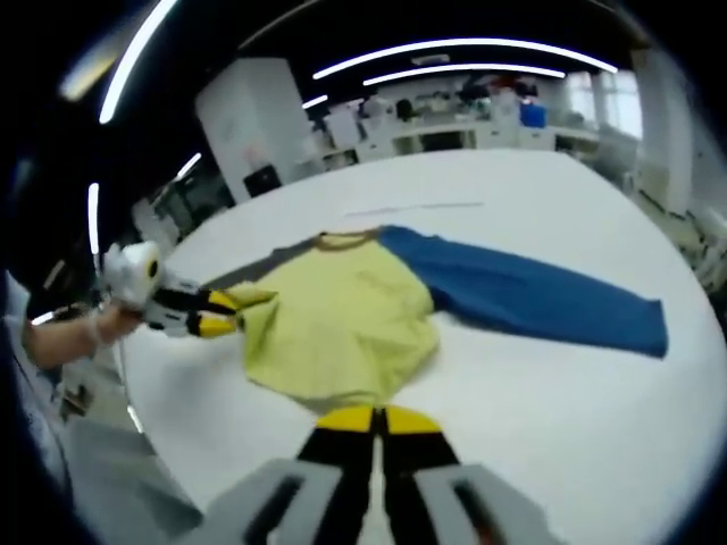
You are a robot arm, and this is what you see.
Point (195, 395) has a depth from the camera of 235 mm.
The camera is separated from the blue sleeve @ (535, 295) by 214 mm.
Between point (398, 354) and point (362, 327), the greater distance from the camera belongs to point (362, 327).
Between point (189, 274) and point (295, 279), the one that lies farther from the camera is point (189, 274).
